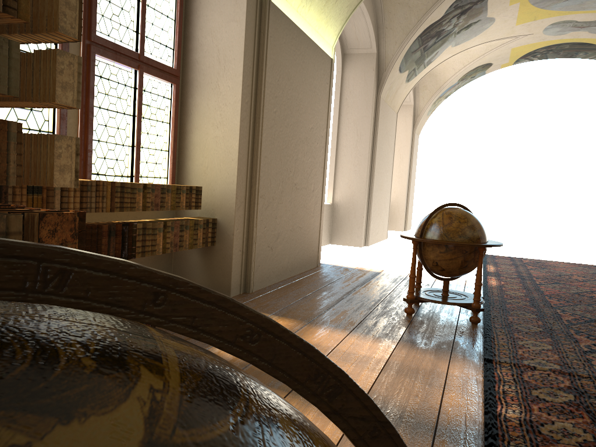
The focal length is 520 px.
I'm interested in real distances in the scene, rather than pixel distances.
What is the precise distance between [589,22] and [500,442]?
1790 cm

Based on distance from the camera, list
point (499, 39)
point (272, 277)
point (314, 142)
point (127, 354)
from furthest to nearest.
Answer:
point (499, 39)
point (314, 142)
point (272, 277)
point (127, 354)

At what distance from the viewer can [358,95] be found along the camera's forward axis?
45.9 ft

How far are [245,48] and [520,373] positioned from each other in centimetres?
490

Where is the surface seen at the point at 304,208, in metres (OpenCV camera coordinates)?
(0.11, -0.45, 9.04)

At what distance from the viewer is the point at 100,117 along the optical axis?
5.49m

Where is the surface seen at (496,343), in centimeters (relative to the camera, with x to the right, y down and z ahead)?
(206, 114, 537)

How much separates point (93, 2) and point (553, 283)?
29.3 feet

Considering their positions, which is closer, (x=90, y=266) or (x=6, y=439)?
(x=6, y=439)

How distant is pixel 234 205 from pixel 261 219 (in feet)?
2.32

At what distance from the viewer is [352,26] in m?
13.2

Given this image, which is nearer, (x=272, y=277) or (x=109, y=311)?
(x=109, y=311)

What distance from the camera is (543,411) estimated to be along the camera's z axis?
3675 millimetres

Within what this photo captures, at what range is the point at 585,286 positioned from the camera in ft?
31.9

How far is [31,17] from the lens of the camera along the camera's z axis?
2609 millimetres

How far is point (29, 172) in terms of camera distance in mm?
2653

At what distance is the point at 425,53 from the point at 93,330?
1643cm

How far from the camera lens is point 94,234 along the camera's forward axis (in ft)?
15.3

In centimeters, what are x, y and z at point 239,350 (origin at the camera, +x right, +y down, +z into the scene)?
(-5, 10, 42)

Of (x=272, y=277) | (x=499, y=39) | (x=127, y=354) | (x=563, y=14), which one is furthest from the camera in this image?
(x=499, y=39)

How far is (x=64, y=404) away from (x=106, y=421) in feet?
0.08

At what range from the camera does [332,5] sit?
8.90 m

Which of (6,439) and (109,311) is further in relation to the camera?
(109,311)
